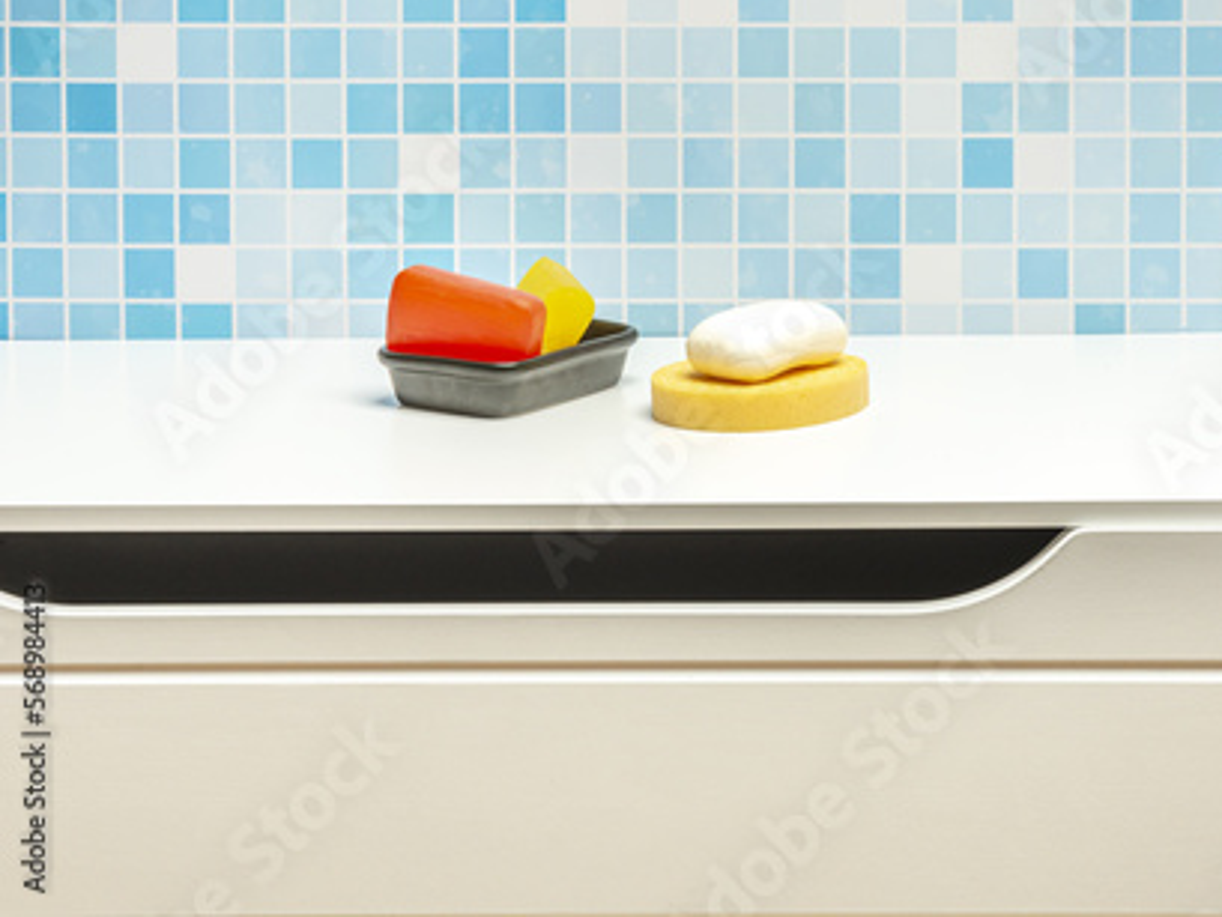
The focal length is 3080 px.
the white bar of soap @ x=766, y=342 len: 0.08 meters.
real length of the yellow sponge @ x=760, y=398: 0.11 meters.
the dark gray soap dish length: 0.12 meters.
